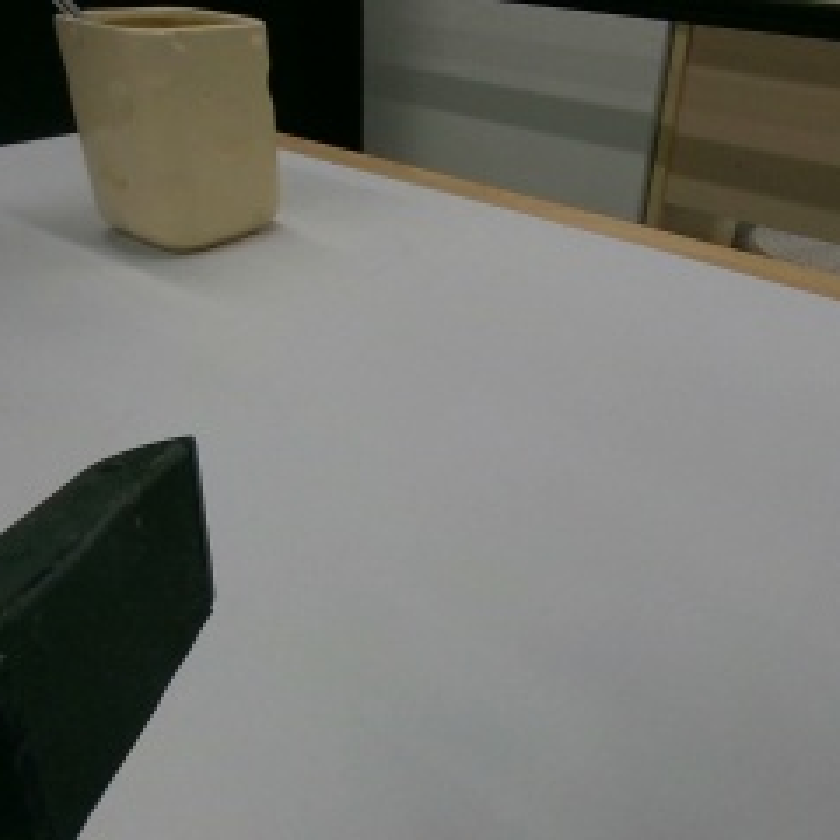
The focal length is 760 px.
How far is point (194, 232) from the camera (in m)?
0.40
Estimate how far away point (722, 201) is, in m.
1.47
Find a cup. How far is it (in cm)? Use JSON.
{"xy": [162, 61], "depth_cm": 35.2}
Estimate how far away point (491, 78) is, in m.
1.58
